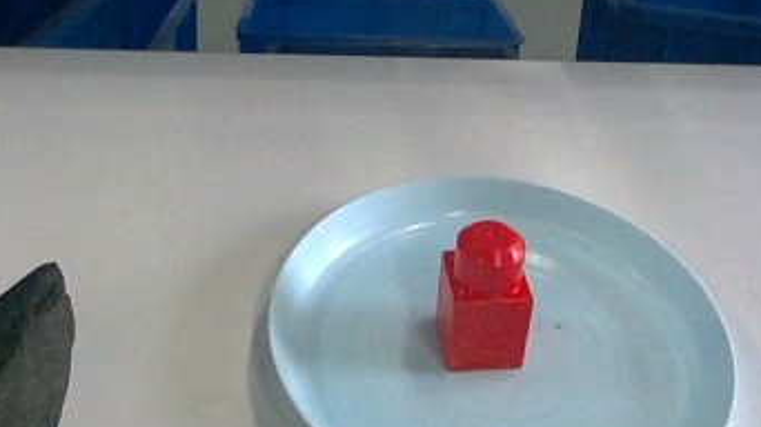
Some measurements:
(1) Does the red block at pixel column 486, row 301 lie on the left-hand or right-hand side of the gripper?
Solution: Right
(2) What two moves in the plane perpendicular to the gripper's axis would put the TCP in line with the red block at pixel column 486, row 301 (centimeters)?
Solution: Right by 3.4 cm; down by 16.2 cm
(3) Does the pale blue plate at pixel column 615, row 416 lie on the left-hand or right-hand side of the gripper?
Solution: Right
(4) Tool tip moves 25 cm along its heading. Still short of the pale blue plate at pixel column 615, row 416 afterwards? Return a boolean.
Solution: False
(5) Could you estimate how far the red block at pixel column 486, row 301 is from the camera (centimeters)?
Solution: 33.6 cm
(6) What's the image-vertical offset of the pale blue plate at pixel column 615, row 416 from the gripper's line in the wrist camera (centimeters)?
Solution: Down by 19.9 cm
